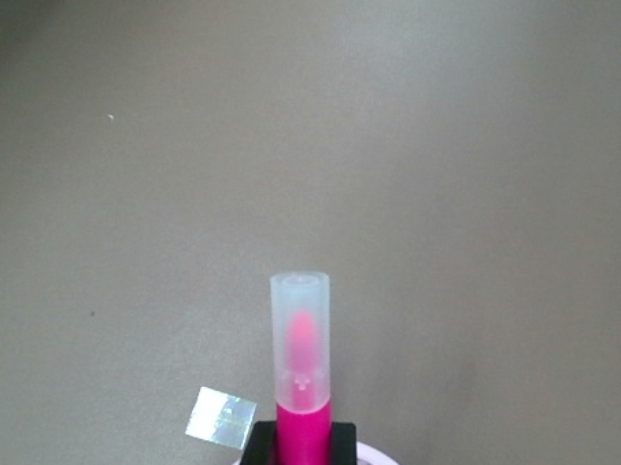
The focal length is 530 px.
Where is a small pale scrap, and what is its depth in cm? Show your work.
Position in the image: (220, 419)
Edges: (214, 442), (228, 394)
Span in the image = √((228 − 214)² + (442 − 394)²) = 50 px
True span ≈ 2.3 cm
Distance from the camera = focal length × true span / span in the image = 530 × 2.3 / 50 = 24.4 cm
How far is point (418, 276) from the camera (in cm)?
31.2
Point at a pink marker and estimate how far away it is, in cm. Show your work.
Position in the image: (299, 295)
Edges: (277, 425), (329, 424)
Span in the image = √((329 − 277)² + (425 − 424)²) = 52 px
True span ≈ 1.4 cm
Distance from the camera = focal length × true span / span in the image = 530 × 1.4 / 52 = 14.3 cm
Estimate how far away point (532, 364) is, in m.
0.299
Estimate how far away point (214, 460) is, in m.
0.258
